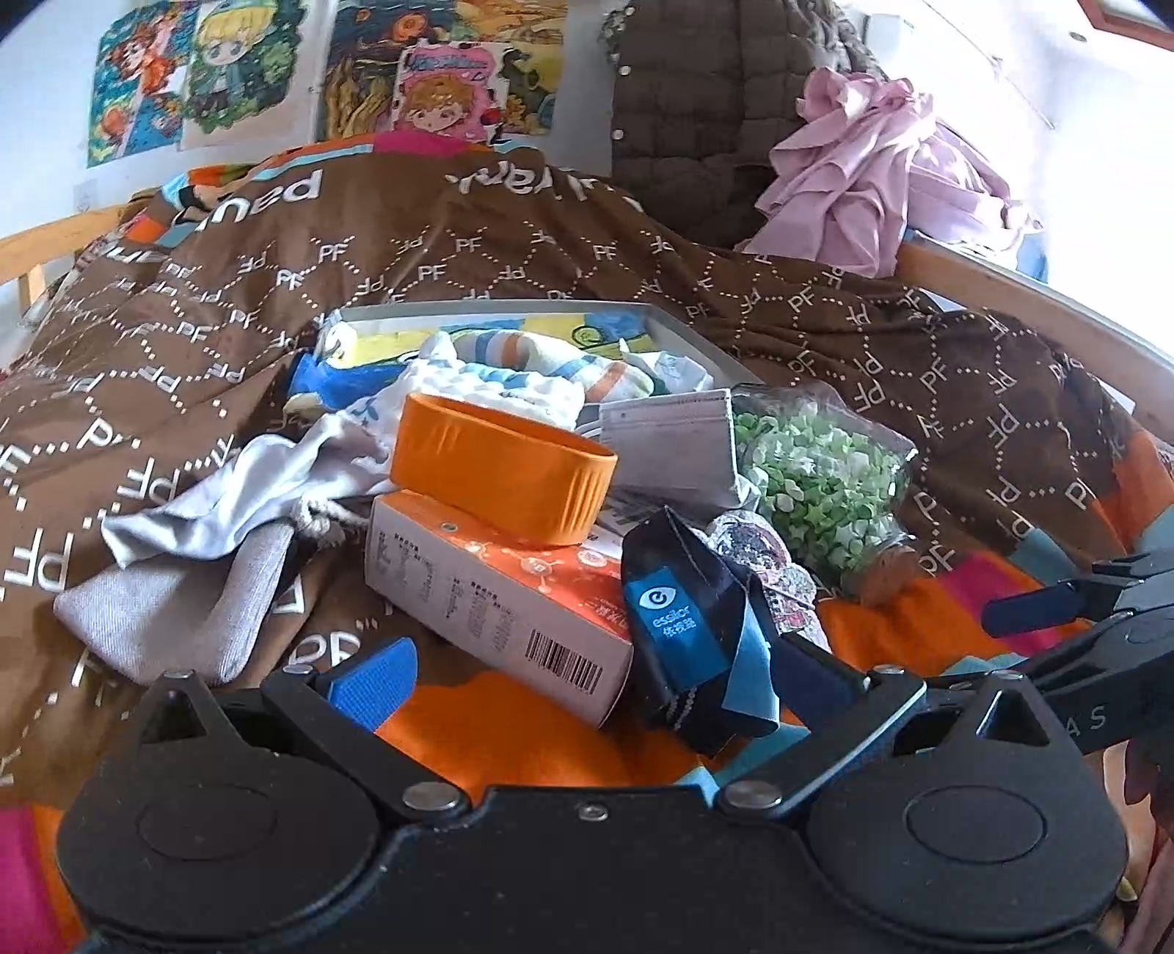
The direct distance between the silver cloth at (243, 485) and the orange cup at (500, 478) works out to 11.0 centimetres.
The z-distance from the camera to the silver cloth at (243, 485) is 19.4 centimetres.
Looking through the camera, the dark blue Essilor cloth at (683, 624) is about 19.0 centimetres away.
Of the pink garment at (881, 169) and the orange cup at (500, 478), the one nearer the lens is the orange cup.
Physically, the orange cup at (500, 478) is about 9.5 centimetres in length.
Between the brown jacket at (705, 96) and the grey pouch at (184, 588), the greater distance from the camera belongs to the brown jacket.
